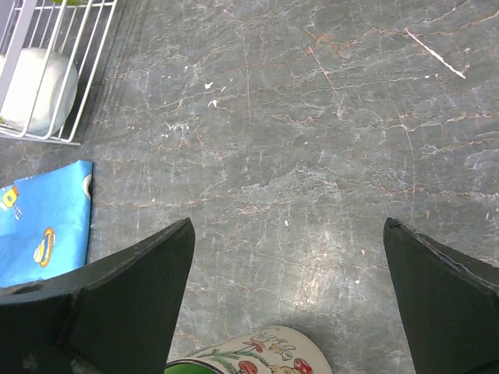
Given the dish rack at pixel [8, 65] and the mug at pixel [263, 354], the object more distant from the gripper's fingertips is the dish rack.
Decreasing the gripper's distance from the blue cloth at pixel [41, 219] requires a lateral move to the left.
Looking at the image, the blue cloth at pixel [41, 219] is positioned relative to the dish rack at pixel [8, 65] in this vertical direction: down.
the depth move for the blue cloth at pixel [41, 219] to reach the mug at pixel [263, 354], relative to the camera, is closer
